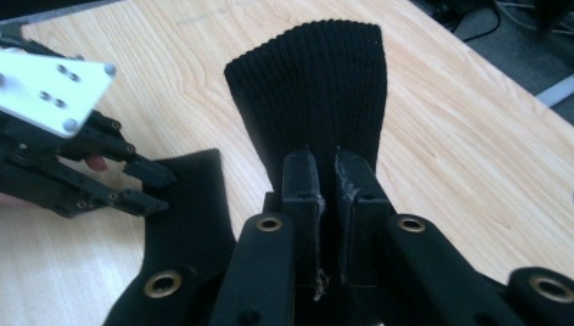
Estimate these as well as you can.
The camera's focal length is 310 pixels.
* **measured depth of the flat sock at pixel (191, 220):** 28.0 centimeters.
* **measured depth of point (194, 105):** 35.1 centimeters.
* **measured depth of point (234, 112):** 35.0 centimeters.
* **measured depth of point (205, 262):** 26.3 centimeters.
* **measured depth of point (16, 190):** 19.8 centimeters.
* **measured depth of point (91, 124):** 24.1 centimeters.
